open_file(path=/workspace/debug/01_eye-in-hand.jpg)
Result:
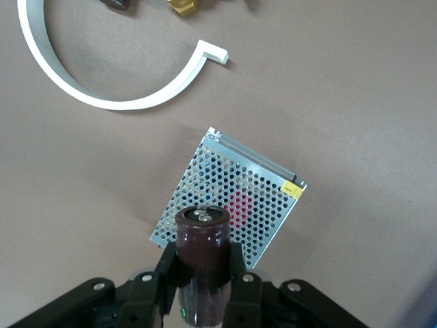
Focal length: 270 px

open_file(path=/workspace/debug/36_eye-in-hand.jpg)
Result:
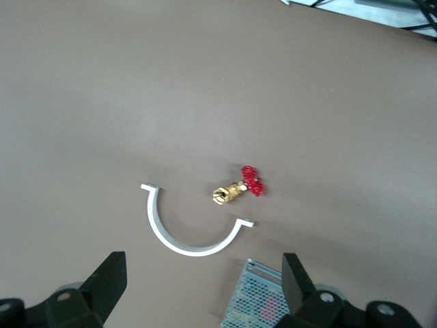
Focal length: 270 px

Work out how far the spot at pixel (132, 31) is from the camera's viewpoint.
18.5 inches

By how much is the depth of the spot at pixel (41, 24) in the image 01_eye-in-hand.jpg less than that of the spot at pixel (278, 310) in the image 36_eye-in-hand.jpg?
6.5 inches

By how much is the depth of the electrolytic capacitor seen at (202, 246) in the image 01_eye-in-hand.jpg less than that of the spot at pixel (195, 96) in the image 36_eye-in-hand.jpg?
12.6 inches

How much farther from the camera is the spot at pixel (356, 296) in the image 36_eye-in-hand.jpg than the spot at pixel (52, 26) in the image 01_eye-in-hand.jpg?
6.9 inches

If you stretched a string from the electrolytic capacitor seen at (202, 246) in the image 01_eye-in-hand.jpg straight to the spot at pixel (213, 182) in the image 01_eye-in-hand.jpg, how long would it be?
4.0 inches

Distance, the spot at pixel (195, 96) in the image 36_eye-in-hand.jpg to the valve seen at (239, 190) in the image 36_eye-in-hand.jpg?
7.0 inches

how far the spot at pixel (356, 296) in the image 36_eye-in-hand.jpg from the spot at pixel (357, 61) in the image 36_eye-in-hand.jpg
14.6 inches

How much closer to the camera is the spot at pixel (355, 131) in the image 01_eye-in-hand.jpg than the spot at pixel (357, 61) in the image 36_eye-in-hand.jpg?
5.9 inches

